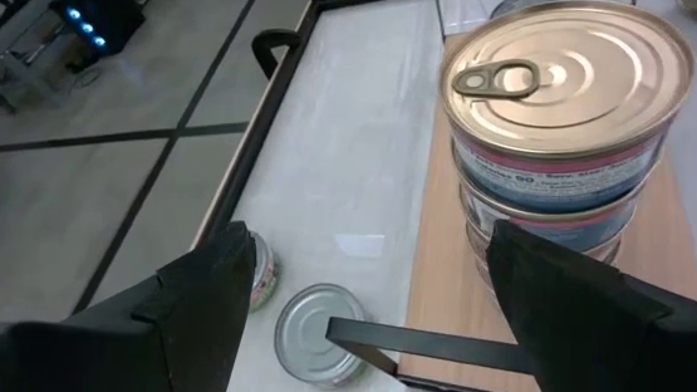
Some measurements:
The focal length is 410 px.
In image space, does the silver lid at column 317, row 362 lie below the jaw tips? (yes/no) Yes.
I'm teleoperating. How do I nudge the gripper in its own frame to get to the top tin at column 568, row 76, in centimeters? In the end effector's own frame, reaching the top tin at column 568, row 76 takes a move of 8.0 cm right, 3.7 cm up and 6.2 cm forward.
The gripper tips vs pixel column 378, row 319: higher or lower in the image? The gripper tips are higher in the image.
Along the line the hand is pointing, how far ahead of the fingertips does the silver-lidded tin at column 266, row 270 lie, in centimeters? Roughly 27.8 cm.
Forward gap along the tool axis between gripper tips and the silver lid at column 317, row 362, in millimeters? The silver lid at column 317, row 362: 181 mm.
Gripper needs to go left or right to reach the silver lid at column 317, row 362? Left for the silver lid at column 317, row 362.
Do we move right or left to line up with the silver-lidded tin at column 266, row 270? I'd say left.
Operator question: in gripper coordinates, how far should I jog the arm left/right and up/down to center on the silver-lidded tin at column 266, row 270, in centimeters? It's 8.2 cm left and 19.2 cm down in the gripper's frame.
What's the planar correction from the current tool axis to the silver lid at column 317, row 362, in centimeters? The alignment correction needed for the silver lid at column 317, row 362 in the tool frame is 2.5 cm left and 22.2 cm down.
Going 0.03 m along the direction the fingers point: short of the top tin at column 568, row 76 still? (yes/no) Yes.
